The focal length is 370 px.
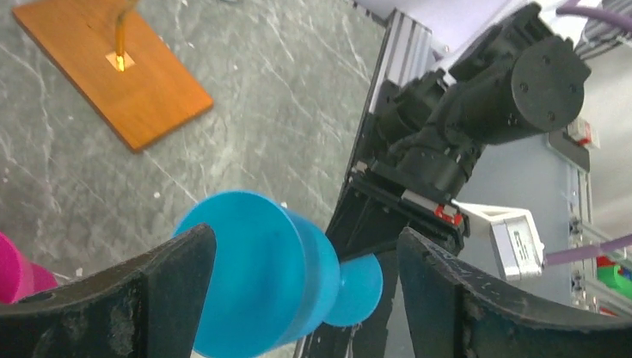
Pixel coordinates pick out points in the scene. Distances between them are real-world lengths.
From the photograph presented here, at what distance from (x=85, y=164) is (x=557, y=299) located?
2.588 feet

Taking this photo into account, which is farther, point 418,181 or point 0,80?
point 0,80

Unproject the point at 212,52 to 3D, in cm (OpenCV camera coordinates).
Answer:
(-14.9, -18.3, 54.2)

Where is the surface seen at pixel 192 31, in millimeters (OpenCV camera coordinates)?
(-178, -212, 539)

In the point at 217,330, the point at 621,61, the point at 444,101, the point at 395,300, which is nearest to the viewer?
the point at 217,330

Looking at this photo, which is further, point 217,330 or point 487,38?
point 487,38

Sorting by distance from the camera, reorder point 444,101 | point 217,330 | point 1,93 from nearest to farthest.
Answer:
point 217,330 → point 444,101 → point 1,93

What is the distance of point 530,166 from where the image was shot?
2.540 ft

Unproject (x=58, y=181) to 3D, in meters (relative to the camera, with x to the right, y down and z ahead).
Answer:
(-0.280, 0.003, 0.404)

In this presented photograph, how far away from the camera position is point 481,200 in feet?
2.215

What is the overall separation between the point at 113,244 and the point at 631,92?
1246mm

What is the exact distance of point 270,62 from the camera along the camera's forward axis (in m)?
0.579

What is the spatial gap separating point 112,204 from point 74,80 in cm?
15.0

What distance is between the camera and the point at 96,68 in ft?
1.453

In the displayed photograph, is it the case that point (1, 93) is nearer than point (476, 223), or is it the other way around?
point (476, 223)

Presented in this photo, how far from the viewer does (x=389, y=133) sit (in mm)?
588

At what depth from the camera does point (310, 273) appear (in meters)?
0.195

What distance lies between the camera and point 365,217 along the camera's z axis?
1.021 ft

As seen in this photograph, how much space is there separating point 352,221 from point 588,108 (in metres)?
1.080

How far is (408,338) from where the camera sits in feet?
1.677

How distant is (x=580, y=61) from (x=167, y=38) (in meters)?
0.485

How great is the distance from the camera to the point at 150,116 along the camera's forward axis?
17.68 inches

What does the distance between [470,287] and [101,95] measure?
46.8 cm
